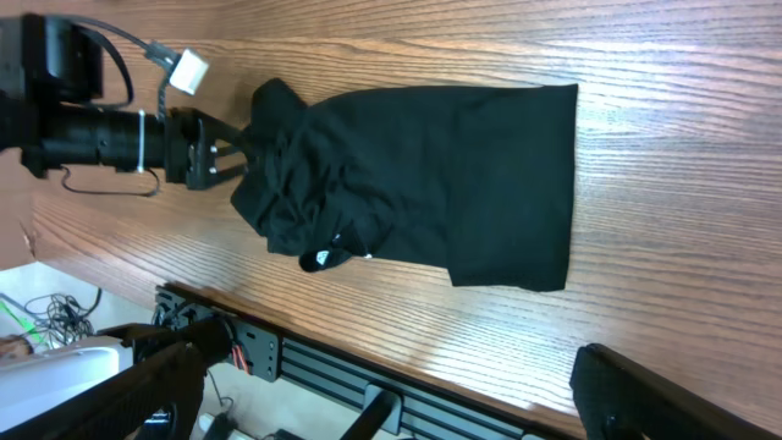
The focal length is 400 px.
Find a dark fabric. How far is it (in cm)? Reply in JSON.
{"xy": [417, 175], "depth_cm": 40.4}
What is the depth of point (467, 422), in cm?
41.6
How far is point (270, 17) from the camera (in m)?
0.485
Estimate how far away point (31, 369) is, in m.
0.340
